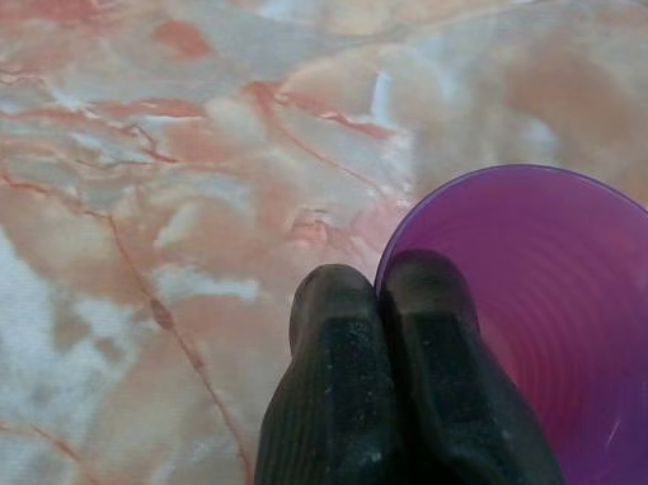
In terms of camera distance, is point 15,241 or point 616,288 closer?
point 616,288

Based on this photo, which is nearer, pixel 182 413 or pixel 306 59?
pixel 182 413

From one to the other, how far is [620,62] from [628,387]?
0.22m

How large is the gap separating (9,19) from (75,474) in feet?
0.64

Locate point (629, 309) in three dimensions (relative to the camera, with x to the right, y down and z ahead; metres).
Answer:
(0.071, 0.016, 0.118)

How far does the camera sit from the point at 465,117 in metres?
0.24

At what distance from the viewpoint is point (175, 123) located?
0.722ft

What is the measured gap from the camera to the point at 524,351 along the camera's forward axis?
14.3 centimetres

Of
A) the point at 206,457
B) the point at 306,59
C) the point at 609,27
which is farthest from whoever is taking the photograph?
the point at 609,27

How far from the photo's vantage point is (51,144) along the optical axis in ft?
0.69

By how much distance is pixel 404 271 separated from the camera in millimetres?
97

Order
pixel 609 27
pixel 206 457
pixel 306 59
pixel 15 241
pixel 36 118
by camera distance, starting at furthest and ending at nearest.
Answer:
pixel 609 27, pixel 306 59, pixel 36 118, pixel 15 241, pixel 206 457

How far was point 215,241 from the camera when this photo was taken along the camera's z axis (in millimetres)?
199

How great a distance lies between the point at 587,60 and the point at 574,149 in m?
0.06

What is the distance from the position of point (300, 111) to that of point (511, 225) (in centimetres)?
12.8

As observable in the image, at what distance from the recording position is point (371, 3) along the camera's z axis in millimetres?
265

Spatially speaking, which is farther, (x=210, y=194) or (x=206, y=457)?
(x=210, y=194)

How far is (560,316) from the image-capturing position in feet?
0.44

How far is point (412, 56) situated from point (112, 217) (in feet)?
0.51

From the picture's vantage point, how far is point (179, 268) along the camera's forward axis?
0.633 feet

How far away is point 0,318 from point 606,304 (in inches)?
7.40

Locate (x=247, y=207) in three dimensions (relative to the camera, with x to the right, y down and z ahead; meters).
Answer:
(-0.031, -0.013, 0.207)

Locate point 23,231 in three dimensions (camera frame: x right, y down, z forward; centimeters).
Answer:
(-11.0, -0.4, 19.2)
